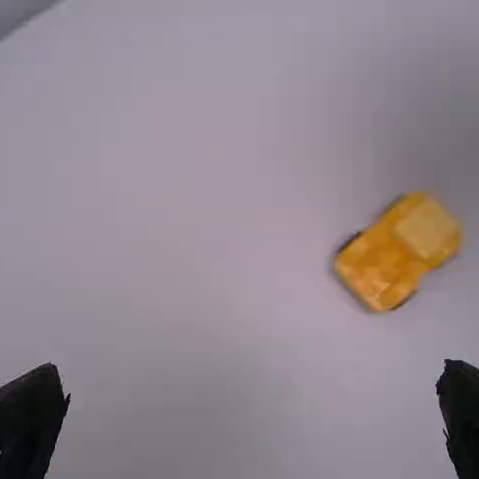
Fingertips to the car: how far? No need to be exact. Around 22 cm.
